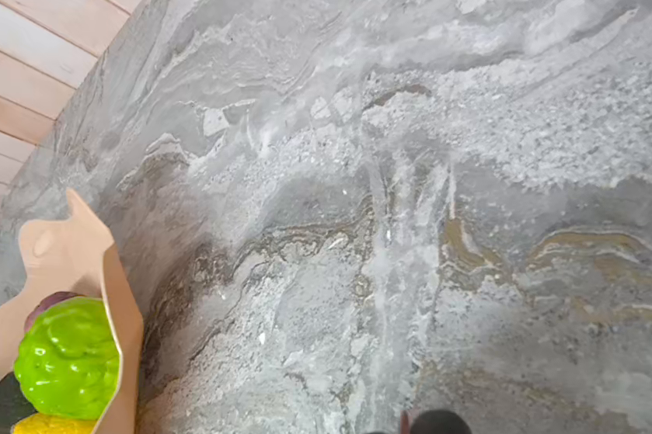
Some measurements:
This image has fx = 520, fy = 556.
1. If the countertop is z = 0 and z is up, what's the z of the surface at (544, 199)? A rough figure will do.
~0 in
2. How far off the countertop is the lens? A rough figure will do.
~7 in
